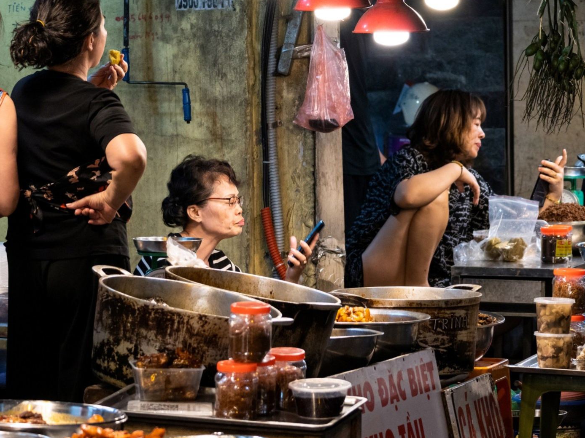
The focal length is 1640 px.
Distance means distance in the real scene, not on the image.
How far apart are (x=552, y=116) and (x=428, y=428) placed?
2.99 m

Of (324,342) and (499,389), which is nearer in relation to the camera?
(324,342)

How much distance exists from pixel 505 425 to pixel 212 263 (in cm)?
145

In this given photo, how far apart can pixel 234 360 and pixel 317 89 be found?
6.39m

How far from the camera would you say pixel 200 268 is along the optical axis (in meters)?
5.11

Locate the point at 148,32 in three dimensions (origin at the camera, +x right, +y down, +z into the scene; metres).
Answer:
(-0.95, -1.24, 10.90)

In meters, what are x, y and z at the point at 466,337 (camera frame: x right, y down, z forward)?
(0.60, 0.41, 5.65)

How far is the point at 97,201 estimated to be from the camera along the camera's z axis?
18.6 feet

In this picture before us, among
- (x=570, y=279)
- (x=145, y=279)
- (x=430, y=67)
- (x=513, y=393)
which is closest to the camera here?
(x=145, y=279)

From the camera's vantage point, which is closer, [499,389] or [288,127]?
[499,389]

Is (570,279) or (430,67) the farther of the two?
(430,67)

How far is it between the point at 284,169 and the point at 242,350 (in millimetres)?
6829

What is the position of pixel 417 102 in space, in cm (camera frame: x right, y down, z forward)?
(131, -122, 1725)

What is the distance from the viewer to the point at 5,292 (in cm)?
748

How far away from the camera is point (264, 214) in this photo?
34.6ft

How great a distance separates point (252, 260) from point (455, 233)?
4.90 feet

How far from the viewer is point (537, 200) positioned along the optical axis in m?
10.8

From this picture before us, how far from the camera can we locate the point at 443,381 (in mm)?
5799

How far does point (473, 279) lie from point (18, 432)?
5.60m

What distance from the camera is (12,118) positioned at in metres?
5.59

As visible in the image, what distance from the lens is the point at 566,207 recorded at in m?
10.00

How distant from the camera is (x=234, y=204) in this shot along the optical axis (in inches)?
284

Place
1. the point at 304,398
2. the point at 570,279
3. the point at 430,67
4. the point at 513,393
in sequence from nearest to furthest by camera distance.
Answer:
the point at 304,398 < the point at 570,279 < the point at 513,393 < the point at 430,67
